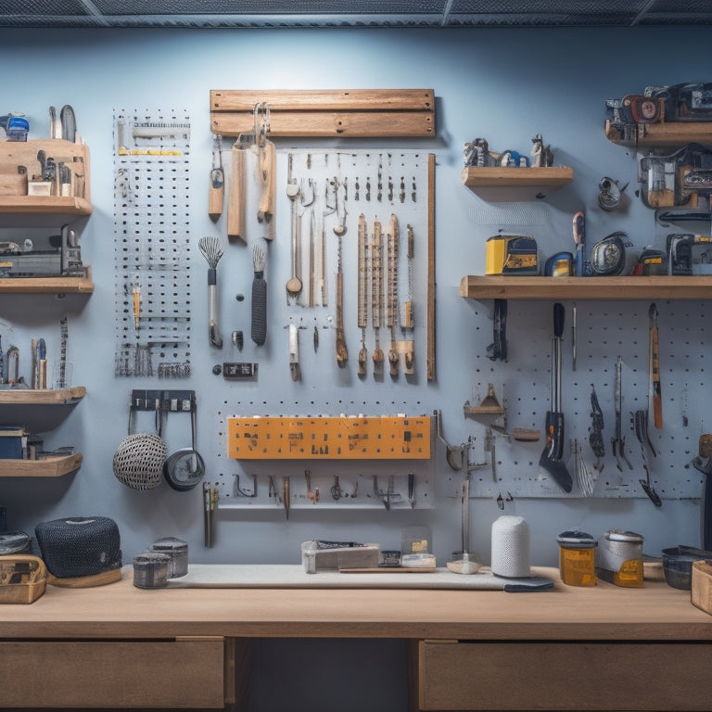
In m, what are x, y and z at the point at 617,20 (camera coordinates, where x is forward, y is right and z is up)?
(2.65, 1.06, 1.36)

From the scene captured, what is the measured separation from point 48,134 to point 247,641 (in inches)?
85.6

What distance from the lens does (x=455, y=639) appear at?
6.69ft

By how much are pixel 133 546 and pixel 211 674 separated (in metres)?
0.86

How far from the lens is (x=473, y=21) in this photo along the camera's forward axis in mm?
2646

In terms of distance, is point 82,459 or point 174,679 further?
point 82,459

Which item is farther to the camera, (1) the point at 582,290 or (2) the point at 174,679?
(1) the point at 582,290

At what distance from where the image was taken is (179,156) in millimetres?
2703

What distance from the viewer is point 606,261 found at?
249 centimetres

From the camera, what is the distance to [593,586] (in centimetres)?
238

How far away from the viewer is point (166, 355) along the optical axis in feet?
8.88

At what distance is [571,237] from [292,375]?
128 cm

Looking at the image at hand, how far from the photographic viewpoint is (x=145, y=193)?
8.87 feet

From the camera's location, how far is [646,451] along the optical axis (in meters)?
2.68

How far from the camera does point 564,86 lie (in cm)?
270

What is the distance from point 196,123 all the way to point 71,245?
2.32 ft

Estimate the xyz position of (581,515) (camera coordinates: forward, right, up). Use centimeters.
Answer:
(270, 93, -66)

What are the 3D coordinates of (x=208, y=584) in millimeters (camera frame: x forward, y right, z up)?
(2354, -531, -821)

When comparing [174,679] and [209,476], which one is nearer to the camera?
[174,679]

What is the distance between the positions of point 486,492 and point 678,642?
864 millimetres

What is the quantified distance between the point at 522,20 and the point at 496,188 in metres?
0.67
